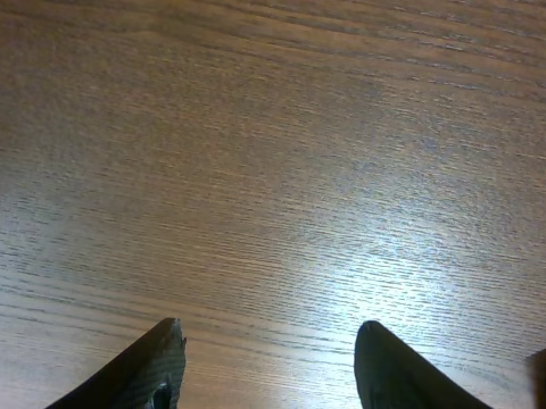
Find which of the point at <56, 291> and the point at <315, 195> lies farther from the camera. point at <56, 291>
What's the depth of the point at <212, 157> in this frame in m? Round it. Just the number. 0.17
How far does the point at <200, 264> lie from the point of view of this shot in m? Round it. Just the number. 0.19
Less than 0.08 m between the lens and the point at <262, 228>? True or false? false
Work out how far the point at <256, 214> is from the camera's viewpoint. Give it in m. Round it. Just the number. 0.18
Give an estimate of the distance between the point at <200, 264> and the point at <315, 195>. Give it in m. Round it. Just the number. 0.07
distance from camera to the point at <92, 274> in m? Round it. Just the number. 0.20
